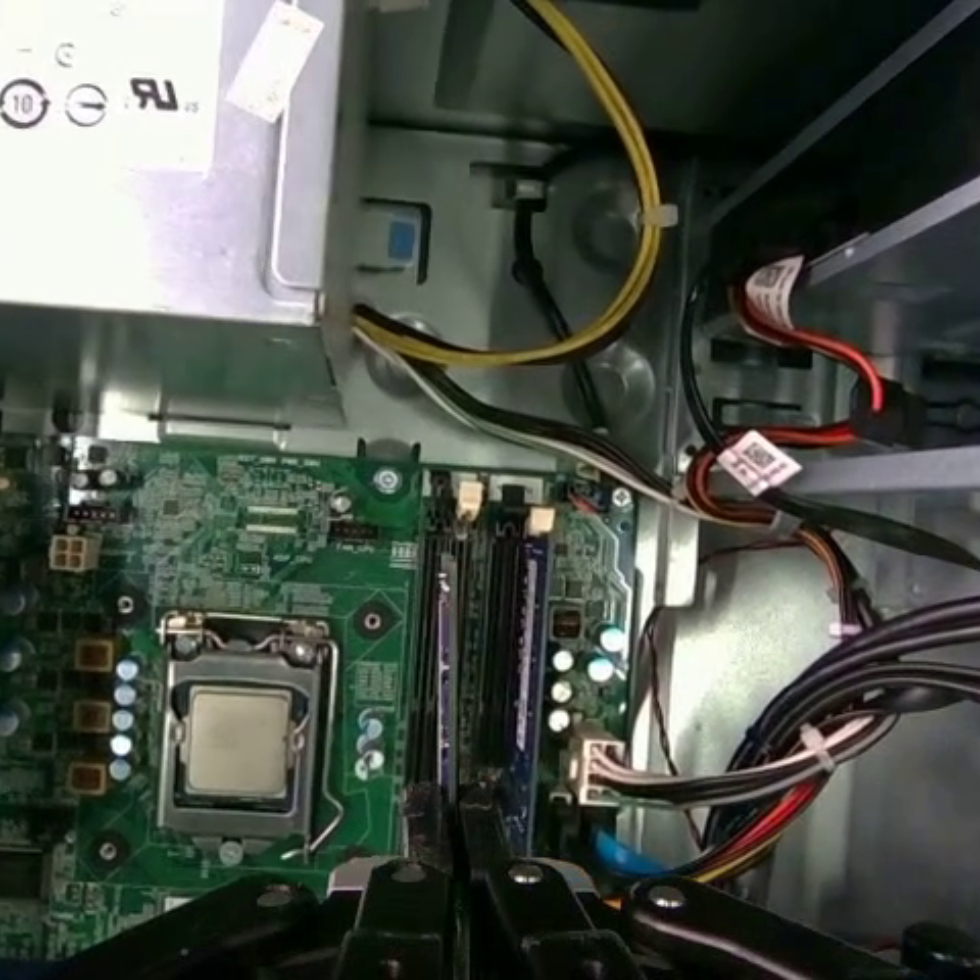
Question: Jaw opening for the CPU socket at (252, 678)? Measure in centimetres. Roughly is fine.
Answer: 5

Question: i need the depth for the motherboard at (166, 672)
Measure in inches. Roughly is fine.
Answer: 10

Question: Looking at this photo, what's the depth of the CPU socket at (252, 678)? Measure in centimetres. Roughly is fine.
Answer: 24

